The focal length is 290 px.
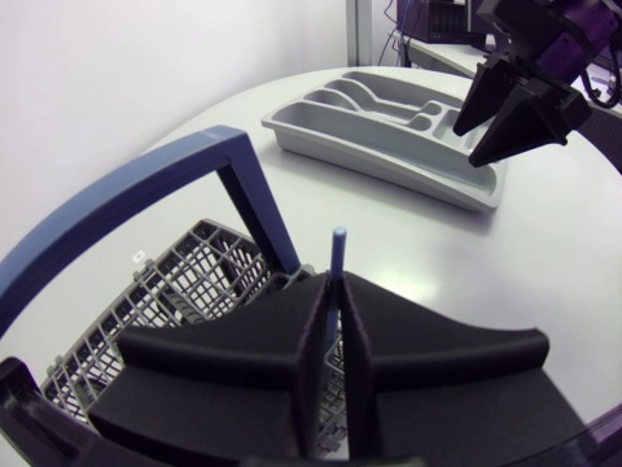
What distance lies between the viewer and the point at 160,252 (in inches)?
13.40

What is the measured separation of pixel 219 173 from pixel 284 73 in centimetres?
88.7

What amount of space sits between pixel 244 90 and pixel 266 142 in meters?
0.368

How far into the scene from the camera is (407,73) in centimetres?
68.4

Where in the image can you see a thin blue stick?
[336, 260]

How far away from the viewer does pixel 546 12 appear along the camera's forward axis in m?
0.115

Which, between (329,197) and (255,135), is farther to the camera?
(255,135)

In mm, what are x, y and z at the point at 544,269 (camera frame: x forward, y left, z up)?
(256, -263, -47)

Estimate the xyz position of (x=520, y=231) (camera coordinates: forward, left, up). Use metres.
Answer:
(0.296, -0.256, -0.002)

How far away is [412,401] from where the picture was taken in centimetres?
3.7

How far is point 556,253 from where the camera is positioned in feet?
0.869

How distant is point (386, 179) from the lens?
37.3cm

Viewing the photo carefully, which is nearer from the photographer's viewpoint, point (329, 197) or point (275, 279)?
point (275, 279)

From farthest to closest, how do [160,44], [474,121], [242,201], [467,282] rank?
1. [160,44]
2. [467,282]
3. [474,121]
4. [242,201]

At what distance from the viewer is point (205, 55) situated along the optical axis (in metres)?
0.580

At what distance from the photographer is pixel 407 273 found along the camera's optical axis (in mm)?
285

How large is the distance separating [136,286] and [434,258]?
0.274 m

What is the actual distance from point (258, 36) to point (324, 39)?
1.183ft
